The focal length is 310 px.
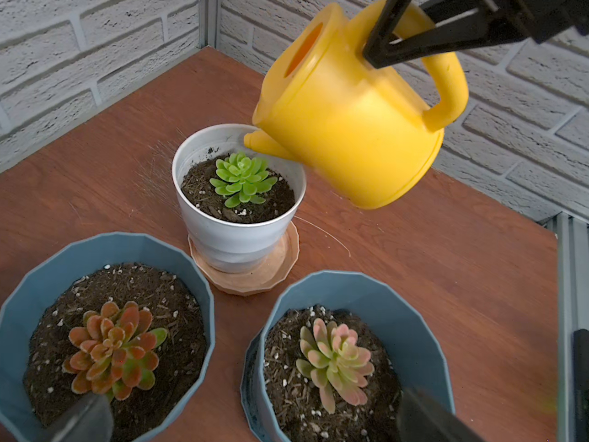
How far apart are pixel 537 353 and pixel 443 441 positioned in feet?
1.496

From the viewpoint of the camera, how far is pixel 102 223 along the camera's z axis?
355 millimetres

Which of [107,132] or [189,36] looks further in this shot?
[189,36]

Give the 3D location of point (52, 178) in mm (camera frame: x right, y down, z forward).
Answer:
(-321, -53, 373)

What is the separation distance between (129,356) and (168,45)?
578 mm

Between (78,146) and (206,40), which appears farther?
(206,40)

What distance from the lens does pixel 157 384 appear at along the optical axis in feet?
0.687

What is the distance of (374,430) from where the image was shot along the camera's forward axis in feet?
0.807

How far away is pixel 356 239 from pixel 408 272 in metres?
0.081

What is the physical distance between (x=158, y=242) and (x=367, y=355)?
19.3cm

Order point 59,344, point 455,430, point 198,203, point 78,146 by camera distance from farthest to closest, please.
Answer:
point 78,146
point 198,203
point 59,344
point 455,430

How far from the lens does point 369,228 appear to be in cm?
46.9

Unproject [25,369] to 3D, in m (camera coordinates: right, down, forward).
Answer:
(-0.192, 0.099, 0.196)

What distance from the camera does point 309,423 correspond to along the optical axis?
23.7 centimetres

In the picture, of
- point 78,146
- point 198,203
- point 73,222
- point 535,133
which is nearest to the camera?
point 198,203

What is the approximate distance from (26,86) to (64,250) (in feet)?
1.009

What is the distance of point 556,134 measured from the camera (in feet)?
1.732

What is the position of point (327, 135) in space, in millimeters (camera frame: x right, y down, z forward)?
(22, -56, 222)

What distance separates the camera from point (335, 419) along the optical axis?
0.800ft

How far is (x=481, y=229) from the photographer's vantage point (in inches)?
20.75

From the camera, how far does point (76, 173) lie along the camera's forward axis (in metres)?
0.386

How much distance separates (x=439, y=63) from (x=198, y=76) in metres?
0.479

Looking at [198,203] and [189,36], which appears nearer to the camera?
[198,203]
